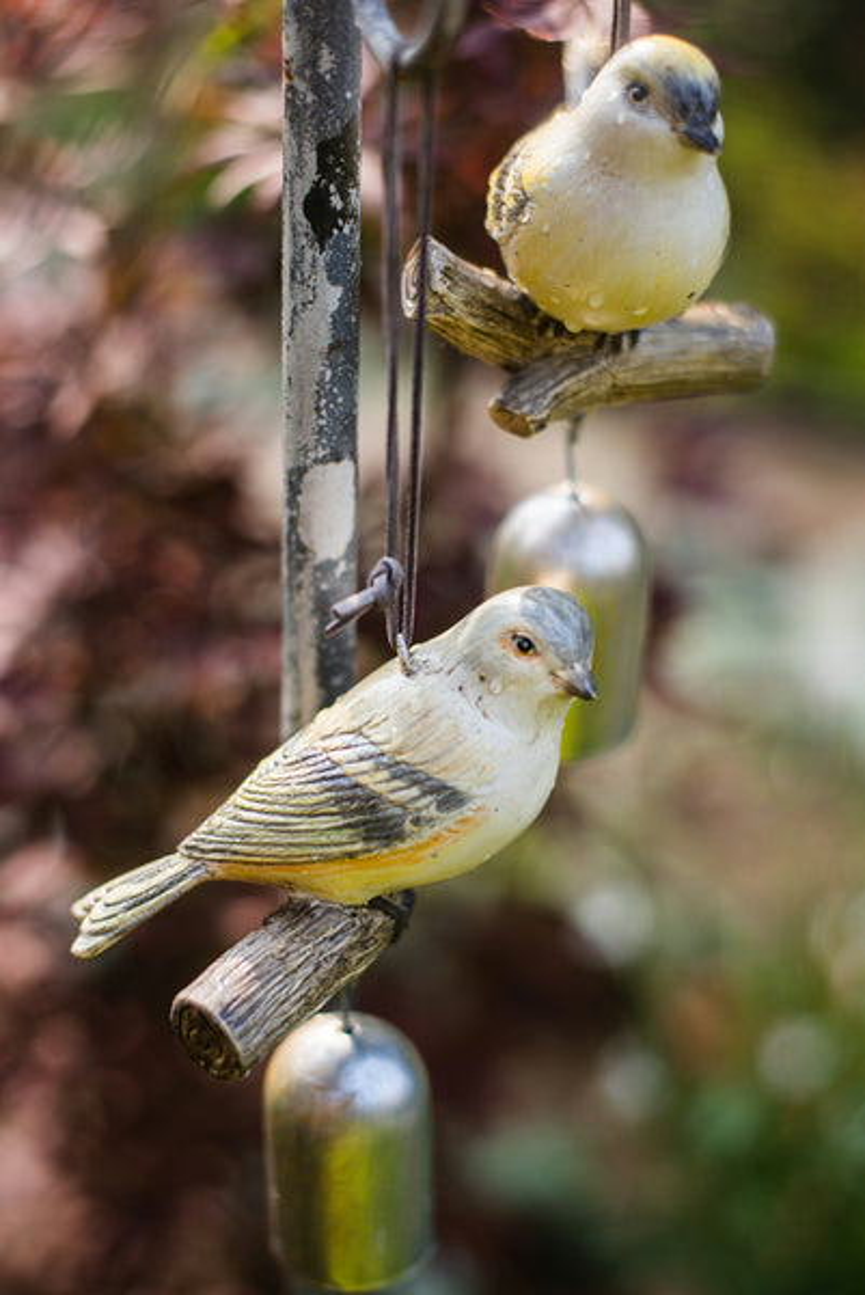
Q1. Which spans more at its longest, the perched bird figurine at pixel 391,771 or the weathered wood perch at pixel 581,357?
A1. perched bird figurine

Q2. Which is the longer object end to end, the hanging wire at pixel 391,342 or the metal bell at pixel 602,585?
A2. hanging wire

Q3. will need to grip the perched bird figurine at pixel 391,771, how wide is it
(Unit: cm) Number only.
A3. 3.8

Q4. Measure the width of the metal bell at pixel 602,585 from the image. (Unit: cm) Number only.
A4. 3.8

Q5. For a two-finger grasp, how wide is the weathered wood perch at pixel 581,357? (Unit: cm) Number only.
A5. 1.8

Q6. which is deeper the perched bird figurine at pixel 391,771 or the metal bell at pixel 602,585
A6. metal bell

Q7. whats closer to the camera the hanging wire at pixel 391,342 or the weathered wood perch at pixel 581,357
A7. hanging wire

